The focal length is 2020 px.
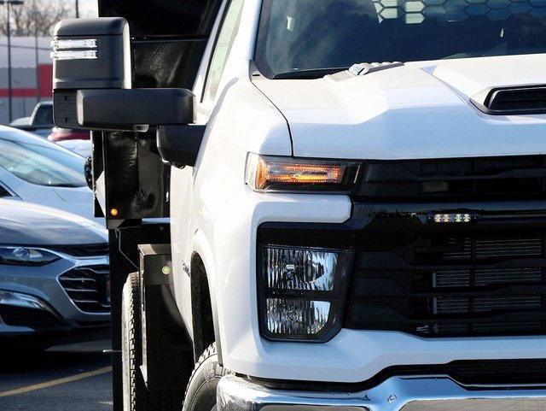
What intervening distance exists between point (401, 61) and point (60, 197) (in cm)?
972

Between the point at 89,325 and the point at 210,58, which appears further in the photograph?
the point at 89,325

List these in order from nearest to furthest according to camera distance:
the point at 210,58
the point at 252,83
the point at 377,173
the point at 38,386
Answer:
the point at 377,173 < the point at 252,83 < the point at 210,58 < the point at 38,386

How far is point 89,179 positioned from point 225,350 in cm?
484

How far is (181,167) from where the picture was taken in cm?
692

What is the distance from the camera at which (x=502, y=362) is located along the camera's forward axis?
16.6 feet

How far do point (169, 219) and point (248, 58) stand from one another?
7.69 ft

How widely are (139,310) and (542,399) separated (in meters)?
3.96

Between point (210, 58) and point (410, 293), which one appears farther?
point (210, 58)

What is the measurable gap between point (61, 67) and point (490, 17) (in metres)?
1.51

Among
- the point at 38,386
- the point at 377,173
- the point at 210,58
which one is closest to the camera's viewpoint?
the point at 377,173

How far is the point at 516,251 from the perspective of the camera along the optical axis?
5.09m

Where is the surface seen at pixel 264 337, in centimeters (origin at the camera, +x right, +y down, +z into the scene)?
(-2, 34, 520)

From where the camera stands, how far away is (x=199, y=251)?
6.15 metres

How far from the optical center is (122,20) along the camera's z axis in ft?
21.6

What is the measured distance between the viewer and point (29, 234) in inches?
540

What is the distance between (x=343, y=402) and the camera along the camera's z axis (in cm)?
501

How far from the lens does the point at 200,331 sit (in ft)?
21.0

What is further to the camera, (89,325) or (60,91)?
(89,325)

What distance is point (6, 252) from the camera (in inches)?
529

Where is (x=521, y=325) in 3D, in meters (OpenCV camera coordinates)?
(0.63, 0.30, 5.12)

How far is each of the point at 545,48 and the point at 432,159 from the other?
6.21 feet

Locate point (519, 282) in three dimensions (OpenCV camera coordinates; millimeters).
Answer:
(624, 194, 5112)
